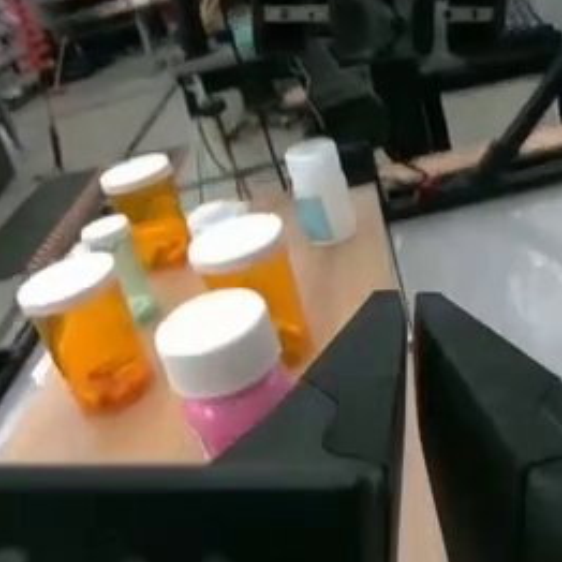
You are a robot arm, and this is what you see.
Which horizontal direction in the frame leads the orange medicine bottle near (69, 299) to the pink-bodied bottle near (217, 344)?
right
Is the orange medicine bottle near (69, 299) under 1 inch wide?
No.
